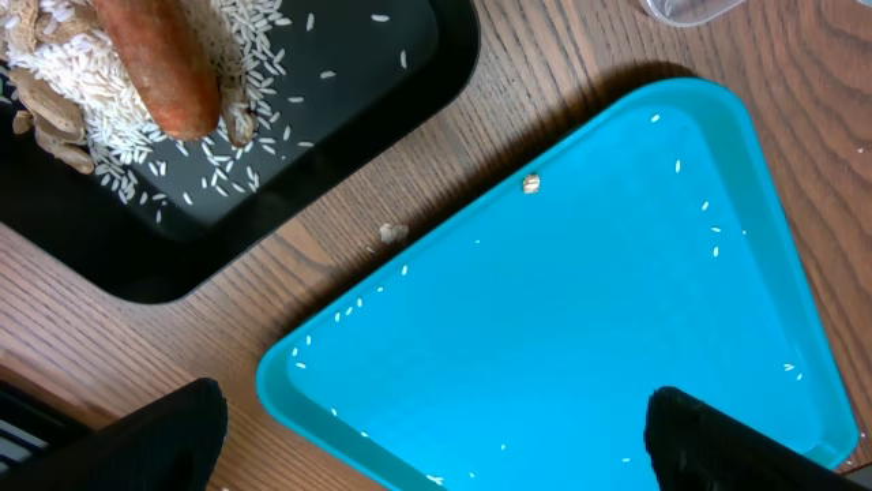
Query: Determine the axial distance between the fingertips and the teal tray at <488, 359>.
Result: about 15.1 centimetres
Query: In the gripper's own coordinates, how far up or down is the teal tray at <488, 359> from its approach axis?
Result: 11.6 centimetres down
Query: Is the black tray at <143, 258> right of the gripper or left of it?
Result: left
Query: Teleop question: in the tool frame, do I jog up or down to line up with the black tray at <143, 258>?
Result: down
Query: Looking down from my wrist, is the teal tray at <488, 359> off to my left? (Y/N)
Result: N
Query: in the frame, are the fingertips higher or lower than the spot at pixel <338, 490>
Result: higher
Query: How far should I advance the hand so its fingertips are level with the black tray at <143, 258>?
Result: about 10.9 centimetres
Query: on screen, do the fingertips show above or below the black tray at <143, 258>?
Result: below
